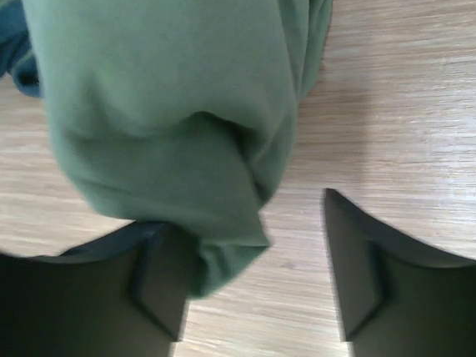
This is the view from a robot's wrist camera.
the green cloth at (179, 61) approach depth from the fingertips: 0.7 cm
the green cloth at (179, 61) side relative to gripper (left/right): left
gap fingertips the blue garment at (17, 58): 19.7 cm
